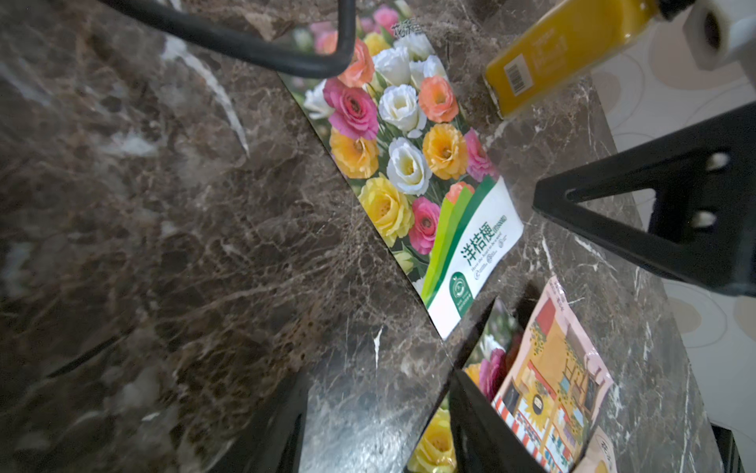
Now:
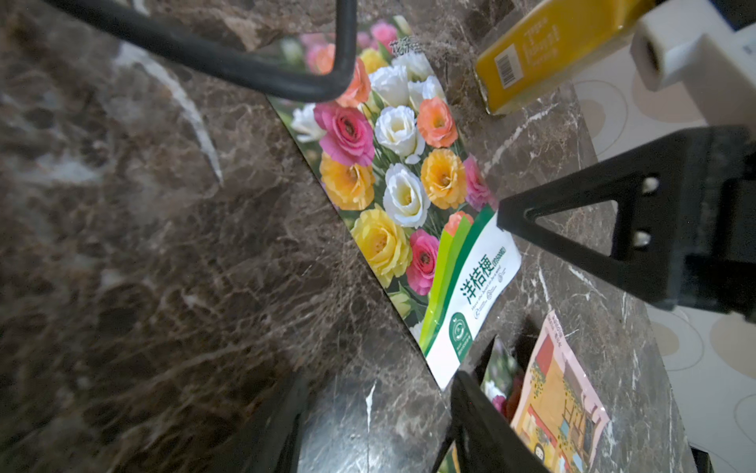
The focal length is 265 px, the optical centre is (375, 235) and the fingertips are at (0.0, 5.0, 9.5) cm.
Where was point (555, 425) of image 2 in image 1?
[555, 380]
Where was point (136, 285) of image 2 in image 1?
[187, 234]
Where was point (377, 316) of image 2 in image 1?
[383, 271]
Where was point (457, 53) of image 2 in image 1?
[459, 32]
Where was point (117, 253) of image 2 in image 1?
[172, 209]
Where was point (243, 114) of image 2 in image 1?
[263, 96]
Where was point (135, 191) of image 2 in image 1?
[182, 160]
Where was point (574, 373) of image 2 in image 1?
[577, 336]
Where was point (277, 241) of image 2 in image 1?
[295, 203]
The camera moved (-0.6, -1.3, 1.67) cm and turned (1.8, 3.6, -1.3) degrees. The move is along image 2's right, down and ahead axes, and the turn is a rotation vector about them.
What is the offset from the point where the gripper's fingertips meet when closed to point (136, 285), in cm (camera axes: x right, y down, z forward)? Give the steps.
In image 1: (187, 234)
Lens distortion: small
Without the rotation = (187, 234) rotated by (-1.8, -3.6, 1.3) degrees = (161, 238)
Shift in y = 238 - 285 = -47 px
Pixels from centre = 238 - 235 = 3 px
Depth = (focal length * move down - pixels from centre * move ahead) / shift = (265 * (-1.3) - 3 * 1.67) / (-47) = (-344.5 - 5.01) / (-47) = -349.51 / (-47) = 7.4 cm
Right of the camera = (x - centre x) * depth / focal length = (136 - 375) * 7.4 / 265 = -6.7 cm
Down from the camera = (y - centre y) * depth / focal length = (285 - 235) * 7.4 / 265 = 1.4 cm
Offset = (right, down, depth) - fingertips = (-6.7, 1.4, 7.4) - (0.0, 5.0, 9.5) = (-6.7, -3.6, -2.1) cm
If I closed now, would that point be between the fingertips? no
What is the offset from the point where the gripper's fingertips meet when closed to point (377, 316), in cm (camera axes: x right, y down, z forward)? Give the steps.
In image 1: (383, 271)
Lens distortion: small
Without the rotation = (383, 271) rotated by (-1.8, -3.6, 1.3) degrees = (365, 280)
Shift in y = 280 - 316 = -36 px
Pixels from centre = 280 - 235 = 45 px
Depth = (focal length * move down - pixels from centre * move ahead) / shift = (265 * (-1.3) - 45 * 1.67) / (-36) = (-344.5 - 75.15) / (-36) = -419.65 / (-36) = 11.7 cm
Right of the camera: about 0.1 cm
Down from the camera: about 3.3 cm
Offset = (right, down, depth) - fingertips = (0.1, 3.3, 11.7) - (0.0, 5.0, 9.5) = (0.1, -1.7, 2.2) cm
If I closed now, would that point be between the fingertips? no
